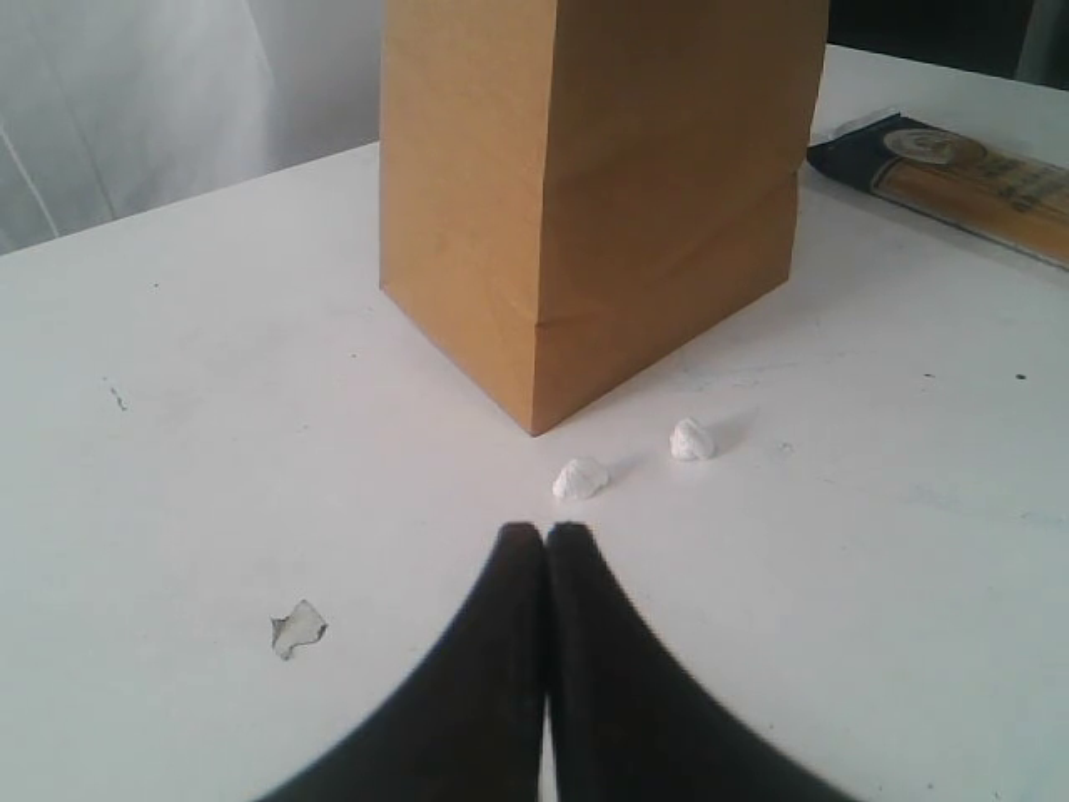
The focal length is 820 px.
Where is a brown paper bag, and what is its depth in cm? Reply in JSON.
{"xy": [592, 157], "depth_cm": 34.2}
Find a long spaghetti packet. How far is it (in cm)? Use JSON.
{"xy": [993, 192], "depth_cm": 54.1}
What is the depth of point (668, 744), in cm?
6.6
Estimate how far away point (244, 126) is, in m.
0.782
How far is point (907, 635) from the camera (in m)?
0.296
